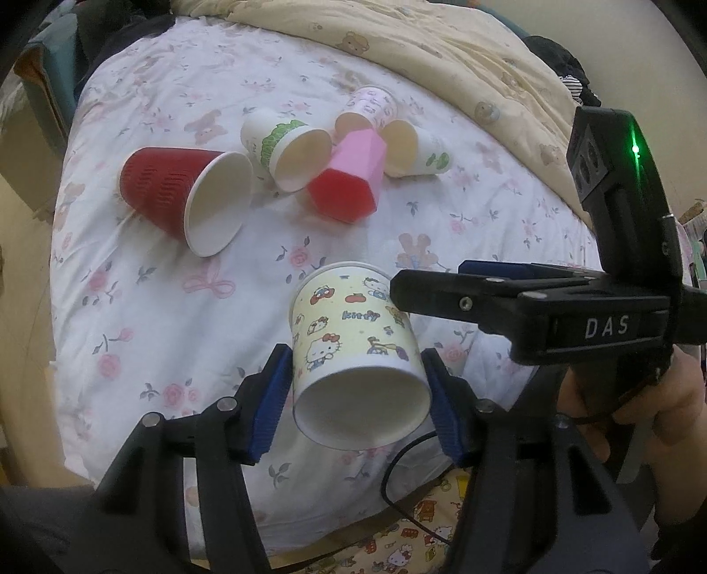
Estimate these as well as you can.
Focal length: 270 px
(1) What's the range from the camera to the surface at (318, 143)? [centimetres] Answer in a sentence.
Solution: The z-distance from the camera to the surface at (318, 143) is 23.6 cm.
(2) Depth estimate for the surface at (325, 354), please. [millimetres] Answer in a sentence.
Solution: Relative to the camera, the surface at (325, 354) sits at a depth of 91 mm.
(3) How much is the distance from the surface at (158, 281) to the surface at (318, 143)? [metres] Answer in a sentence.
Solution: Measured in 3D, the distance from the surface at (158, 281) to the surface at (318, 143) is 0.194 m.
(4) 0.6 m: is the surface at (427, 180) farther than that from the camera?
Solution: no
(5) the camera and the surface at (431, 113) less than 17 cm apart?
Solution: no
